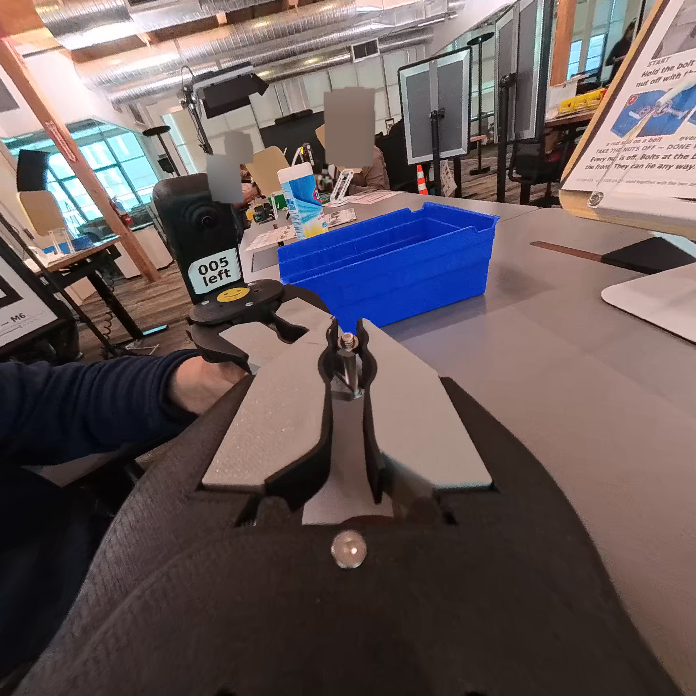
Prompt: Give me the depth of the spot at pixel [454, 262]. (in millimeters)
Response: 370

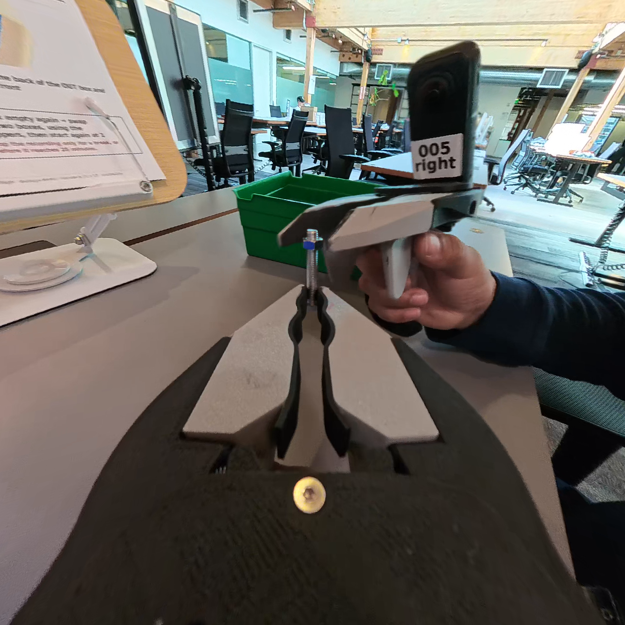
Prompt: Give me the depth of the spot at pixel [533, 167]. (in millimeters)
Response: 4937

